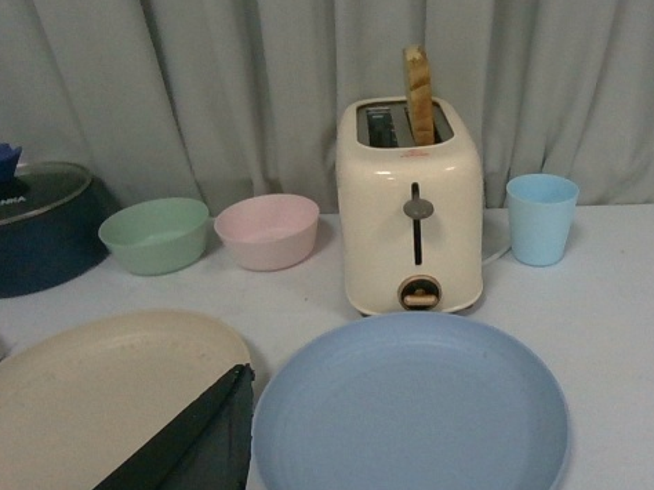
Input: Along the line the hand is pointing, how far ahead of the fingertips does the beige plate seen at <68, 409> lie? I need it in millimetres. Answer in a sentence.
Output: Only counting the approach direction, the beige plate seen at <68, 409> is forward of the fingertip plane by 232 mm.
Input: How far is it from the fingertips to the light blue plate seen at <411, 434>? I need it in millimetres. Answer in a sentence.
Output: The light blue plate seen at <411, 434> is located 327 mm from the end effector's fingertips.
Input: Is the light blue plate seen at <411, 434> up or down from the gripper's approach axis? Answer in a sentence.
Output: In the gripper's own frame, the vertical direction toward the light blue plate seen at <411, 434> is down.
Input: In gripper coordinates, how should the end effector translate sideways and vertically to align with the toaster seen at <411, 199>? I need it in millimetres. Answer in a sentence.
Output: To center the toaster seen at <411, 199> on the tool axis, the gripper moves 8 mm to the left and 126 mm down.
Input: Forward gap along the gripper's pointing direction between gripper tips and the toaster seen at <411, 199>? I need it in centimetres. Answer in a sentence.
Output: Projected onto the approach axis, the distance from the fingertips to the toaster seen at <411, 199> comes to 33.6 cm.
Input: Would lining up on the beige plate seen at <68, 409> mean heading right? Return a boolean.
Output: false
